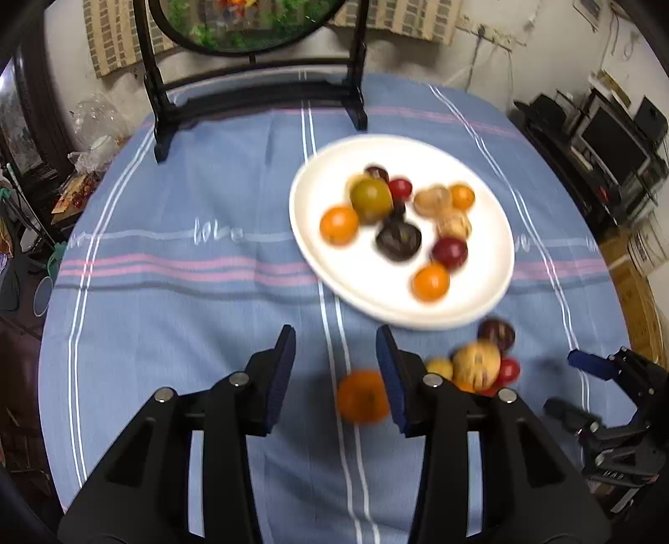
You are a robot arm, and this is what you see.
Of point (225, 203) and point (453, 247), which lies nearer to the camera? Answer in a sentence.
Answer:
Point (453, 247) is in front.
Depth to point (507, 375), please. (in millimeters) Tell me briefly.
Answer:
Close to 179 mm.
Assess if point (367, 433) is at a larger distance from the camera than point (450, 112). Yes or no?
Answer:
No.
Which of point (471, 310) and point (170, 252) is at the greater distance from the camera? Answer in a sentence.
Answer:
Point (170, 252) is further away.
